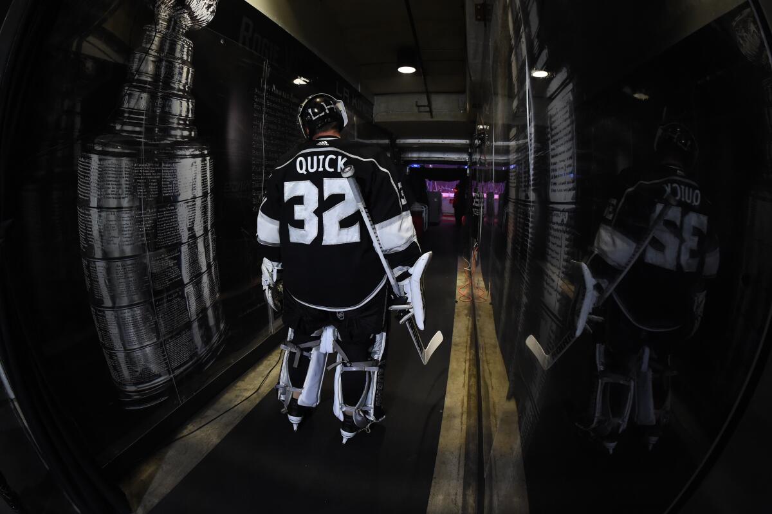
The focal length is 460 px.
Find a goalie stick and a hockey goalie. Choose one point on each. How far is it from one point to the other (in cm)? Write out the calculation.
Goalie stick: pixel (388, 271), depth ≈ 235.3 cm
Hockey goalie: pixel (337, 266), depth ≈ 233.5 cm
Difference across the image ≈ 26.2 cm
Depth difference = 235.3 − 233.5 = 1.8 cm
Total distance = √(difference across the image² + depth difference²) = √(26.2² + 1.8²) = 26.3 cm
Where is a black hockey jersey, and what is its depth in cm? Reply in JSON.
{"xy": [334, 222], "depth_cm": 230.7}
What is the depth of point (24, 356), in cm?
182.5
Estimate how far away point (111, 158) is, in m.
2.16
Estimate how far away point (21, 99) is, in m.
1.76
